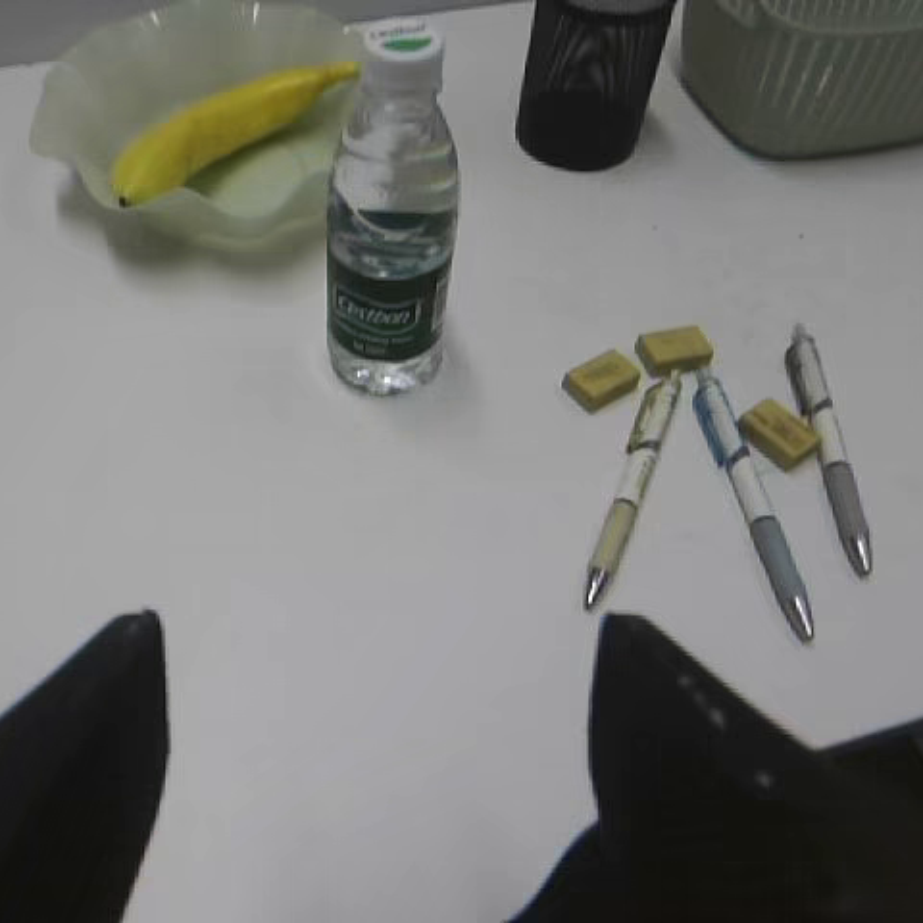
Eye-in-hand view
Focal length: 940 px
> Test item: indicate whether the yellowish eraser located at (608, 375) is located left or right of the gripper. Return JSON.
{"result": "right"}
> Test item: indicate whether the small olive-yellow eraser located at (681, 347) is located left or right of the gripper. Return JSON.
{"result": "right"}
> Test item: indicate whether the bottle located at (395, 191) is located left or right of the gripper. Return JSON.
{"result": "right"}
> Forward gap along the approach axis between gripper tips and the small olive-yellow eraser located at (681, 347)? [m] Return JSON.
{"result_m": 0.363}
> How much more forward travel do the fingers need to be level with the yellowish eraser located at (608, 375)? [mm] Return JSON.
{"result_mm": 346}
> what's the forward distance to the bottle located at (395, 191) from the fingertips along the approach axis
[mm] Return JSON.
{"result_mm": 297}
